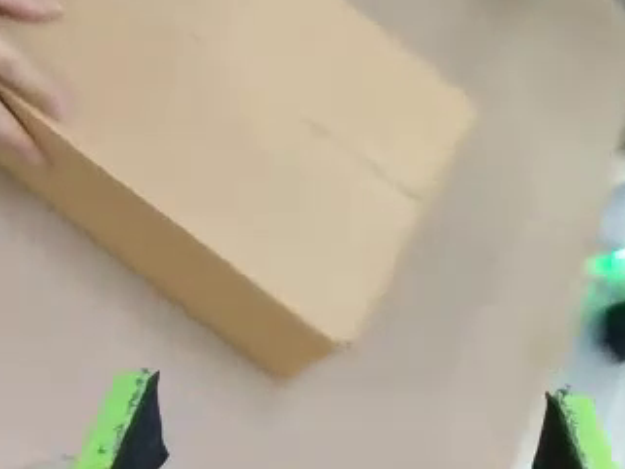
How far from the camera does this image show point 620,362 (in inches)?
32.78

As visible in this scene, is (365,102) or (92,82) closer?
(92,82)

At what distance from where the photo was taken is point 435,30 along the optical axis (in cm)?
72.9

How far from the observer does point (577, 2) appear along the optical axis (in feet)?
2.85

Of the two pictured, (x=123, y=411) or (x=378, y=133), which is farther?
(x=378, y=133)

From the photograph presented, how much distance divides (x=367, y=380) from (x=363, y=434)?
0.04 metres

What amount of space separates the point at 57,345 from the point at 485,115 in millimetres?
476

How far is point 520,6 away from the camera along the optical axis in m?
0.81

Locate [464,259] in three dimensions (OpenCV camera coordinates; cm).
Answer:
(13.6, 2.3, 62.4)

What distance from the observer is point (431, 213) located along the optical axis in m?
0.63

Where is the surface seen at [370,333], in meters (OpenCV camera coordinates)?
(0.047, 0.079, 0.558)

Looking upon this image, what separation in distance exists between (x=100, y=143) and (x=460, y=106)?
282mm

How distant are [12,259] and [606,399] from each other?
68.6 centimetres

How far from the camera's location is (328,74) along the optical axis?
0.51 meters

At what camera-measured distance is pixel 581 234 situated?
698mm

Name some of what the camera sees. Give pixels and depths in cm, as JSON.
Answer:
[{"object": "box", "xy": [232, 125], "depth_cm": 45.9}]

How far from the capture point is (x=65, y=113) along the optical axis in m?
0.41

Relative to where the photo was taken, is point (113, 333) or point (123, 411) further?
point (113, 333)
